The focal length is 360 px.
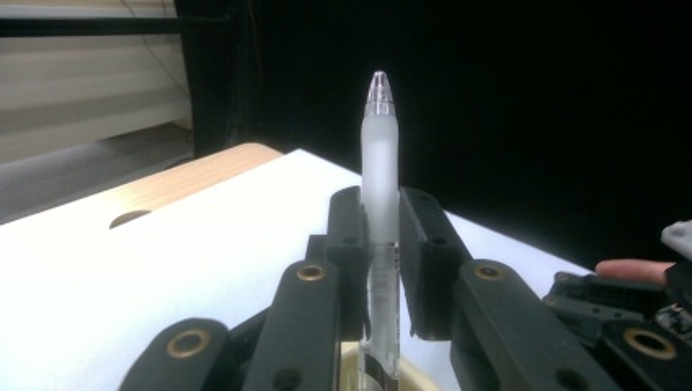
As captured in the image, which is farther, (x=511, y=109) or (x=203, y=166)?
(x=511, y=109)

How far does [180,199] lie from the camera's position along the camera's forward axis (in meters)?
0.433

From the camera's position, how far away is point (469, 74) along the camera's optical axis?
67.6cm

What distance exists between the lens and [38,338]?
0.241 metres

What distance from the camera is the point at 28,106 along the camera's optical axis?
3.824ft

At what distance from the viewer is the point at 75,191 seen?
1438mm

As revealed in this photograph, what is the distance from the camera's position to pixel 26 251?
0.332 metres

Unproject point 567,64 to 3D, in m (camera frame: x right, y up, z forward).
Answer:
(0.357, 0.213, 0.567)

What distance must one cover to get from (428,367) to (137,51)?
155.0cm

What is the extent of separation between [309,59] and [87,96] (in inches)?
34.65

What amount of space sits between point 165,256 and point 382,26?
693 mm

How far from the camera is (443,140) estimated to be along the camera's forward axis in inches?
29.63

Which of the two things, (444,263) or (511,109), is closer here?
(444,263)

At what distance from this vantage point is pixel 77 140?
1.325 m

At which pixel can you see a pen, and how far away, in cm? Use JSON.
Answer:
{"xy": [379, 163], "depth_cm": 9.1}

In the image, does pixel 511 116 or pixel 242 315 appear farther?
pixel 511 116

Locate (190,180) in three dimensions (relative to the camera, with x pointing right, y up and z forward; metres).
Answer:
(-0.210, 0.021, 0.474)

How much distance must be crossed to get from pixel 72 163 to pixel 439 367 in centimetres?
189.3
